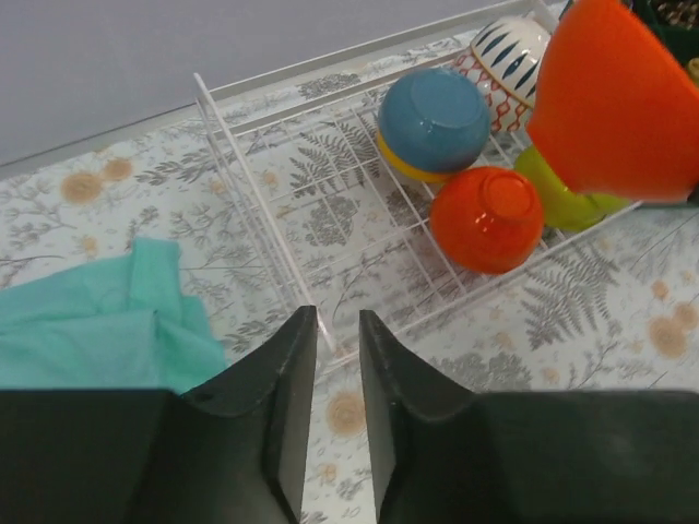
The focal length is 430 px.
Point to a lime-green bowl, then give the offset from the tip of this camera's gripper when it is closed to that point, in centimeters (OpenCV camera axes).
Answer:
[552, 197], offset (21.1, -8.7, 27.4)

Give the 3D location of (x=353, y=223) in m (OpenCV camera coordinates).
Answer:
(0.014, -0.047, 0.468)

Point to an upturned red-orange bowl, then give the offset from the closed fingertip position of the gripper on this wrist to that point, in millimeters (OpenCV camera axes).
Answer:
(486, 218), offset (131, -60, 232)

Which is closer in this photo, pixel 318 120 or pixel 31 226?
pixel 31 226

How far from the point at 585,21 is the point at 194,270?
1.209 feet

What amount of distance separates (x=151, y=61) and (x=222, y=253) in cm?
21.2

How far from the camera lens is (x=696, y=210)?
21.16 inches

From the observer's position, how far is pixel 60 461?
3.1cm

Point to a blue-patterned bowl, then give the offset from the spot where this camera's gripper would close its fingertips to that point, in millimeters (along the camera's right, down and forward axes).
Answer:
[508,56], offset (172, -231, 282)

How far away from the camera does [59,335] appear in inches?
14.28

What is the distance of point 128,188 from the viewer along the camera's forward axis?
448 millimetres

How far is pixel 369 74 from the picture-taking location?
21.56 inches

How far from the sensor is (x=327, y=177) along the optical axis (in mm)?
484

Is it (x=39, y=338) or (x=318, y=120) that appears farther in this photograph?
(x=318, y=120)

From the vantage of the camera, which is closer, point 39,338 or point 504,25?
point 39,338

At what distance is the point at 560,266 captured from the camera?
0.483 meters

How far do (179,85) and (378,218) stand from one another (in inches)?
10.68

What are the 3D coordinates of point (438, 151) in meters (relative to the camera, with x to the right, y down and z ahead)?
(0.092, -0.109, 0.405)

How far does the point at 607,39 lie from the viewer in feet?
0.539

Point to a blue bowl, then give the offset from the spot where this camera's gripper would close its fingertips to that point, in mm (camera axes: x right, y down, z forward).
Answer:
(434, 118), offset (88, -156, 250)

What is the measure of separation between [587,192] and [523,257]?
19.8 cm
